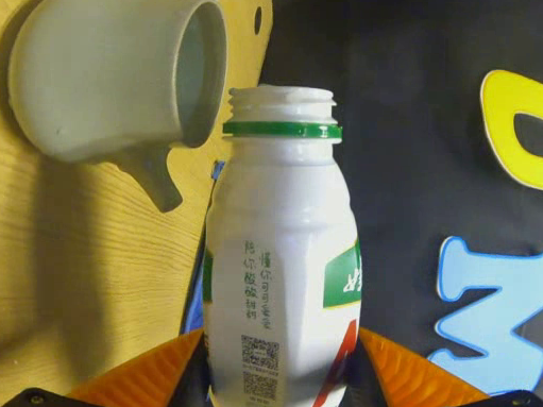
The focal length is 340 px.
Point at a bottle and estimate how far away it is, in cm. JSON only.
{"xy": [282, 251], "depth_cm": 9.0}
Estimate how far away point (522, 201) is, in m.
0.51
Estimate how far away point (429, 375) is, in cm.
9.0
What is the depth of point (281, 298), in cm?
9.1
